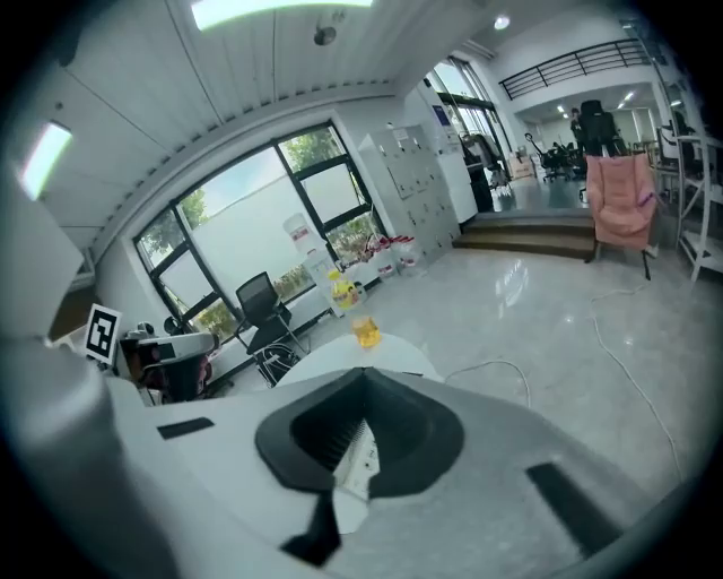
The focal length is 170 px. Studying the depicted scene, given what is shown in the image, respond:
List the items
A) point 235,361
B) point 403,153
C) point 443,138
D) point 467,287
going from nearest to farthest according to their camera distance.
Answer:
point 467,287
point 403,153
point 235,361
point 443,138

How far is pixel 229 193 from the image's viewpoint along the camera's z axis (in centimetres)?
192.6

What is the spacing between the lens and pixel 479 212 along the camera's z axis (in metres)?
2.466

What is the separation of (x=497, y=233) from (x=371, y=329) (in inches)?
97.33

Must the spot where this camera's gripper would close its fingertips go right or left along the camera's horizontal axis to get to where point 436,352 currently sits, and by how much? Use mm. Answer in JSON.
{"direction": "right", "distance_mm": 533}

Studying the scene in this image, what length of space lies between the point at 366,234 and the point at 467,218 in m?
1.676

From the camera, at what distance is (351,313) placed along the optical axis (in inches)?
17.90

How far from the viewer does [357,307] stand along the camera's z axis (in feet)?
1.476

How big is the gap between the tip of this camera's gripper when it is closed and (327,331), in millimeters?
2078

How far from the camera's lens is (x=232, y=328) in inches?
91.25

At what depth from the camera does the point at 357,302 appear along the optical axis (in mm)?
447

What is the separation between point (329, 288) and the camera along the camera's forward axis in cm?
209.1

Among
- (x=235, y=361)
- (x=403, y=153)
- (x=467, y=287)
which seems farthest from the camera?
(x=235, y=361)

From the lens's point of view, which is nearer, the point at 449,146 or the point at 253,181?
the point at 253,181

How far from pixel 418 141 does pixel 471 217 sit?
1.459 m

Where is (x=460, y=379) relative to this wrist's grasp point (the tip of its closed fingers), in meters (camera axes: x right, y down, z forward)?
(0.581, 0.493, 0.744)

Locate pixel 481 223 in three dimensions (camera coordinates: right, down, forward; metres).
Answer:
(1.821, -0.956, 2.215)

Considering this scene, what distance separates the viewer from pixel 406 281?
227.1 cm

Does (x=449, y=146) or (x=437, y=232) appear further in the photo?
(x=449, y=146)

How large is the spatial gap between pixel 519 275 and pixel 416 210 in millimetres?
1434

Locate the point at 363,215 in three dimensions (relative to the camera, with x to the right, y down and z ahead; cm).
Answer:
(1.7, -115.8, 268.4)

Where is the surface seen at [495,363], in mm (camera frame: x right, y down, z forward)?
(782, 455, 806)

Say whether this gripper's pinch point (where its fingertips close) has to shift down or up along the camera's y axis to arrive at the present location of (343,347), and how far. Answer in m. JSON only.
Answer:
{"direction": "down", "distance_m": 0.145}

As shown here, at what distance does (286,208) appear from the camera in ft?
7.396

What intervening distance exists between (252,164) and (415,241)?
2.586 meters

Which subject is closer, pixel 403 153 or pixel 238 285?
pixel 403 153

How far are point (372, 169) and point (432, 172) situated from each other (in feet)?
2.813
